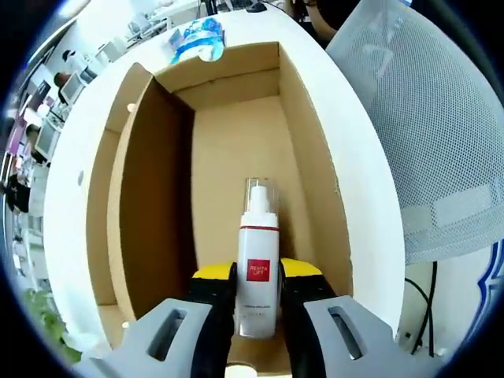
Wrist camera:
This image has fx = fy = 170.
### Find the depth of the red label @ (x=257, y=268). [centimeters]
about 10 cm

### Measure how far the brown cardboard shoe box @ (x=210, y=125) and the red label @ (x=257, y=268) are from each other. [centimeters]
about 18 cm

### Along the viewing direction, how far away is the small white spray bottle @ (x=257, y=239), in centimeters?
about 11 cm

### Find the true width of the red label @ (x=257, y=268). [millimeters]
about 14 mm

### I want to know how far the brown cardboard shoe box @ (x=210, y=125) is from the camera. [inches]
about 8 in

